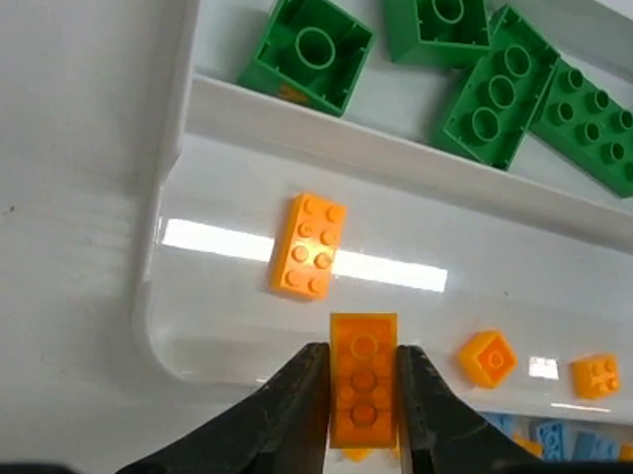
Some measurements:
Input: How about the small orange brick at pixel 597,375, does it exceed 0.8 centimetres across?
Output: yes
